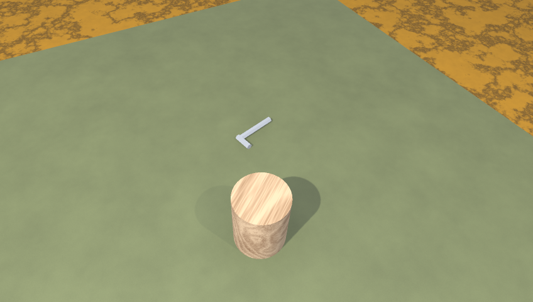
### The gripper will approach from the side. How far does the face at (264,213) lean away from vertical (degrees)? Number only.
90

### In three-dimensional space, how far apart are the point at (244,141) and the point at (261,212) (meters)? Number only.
0.161

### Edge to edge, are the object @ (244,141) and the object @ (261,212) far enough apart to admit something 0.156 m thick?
No

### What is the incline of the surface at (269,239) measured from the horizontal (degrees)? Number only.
90

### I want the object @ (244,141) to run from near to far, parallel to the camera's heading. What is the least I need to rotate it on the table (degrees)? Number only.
44

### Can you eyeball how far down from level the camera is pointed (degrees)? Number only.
50

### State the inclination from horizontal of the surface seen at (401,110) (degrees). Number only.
0

